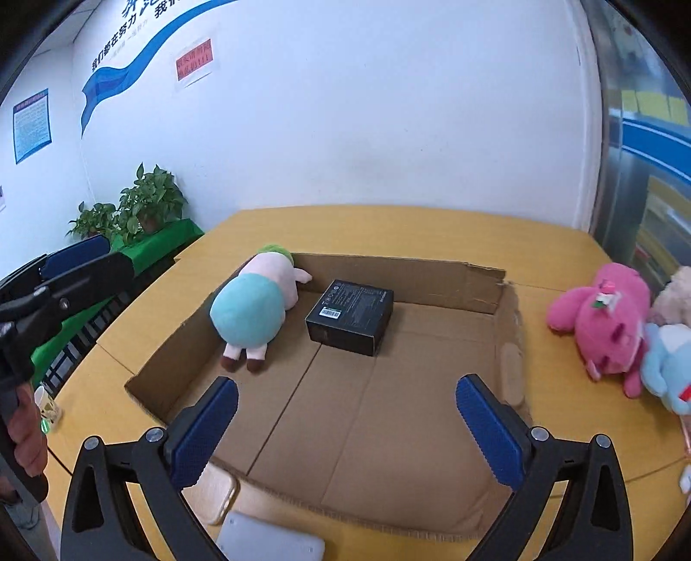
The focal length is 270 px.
Operator: What depth does the camera see the open cardboard tray at [488, 297] at?
Robot: roughly 37.3 cm
Operator: Would you say the yellow table at [388, 228] sits under 200 cm away from the camera?
Robot: yes
Operator: Estimate the camera's range to the surface at [515, 297].
Robot: roughly 30.3 cm
Operator: Which is farther from the spot the photo was taken from, the surface at [361, 245] or the surface at [303, 354]?
Robot: the surface at [361, 245]
Operator: how far the open cardboard tray at [488, 297] from the yellow table at [388, 228]
Robot: roughly 37.4 cm
Operator: How far off is the surface at [361, 245] from the surface at [498, 152]?
Robot: roughly 51.6 cm
Operator: Does the surface at [448, 493] fall at a range of less than 39 cm from the camera?
Robot: yes
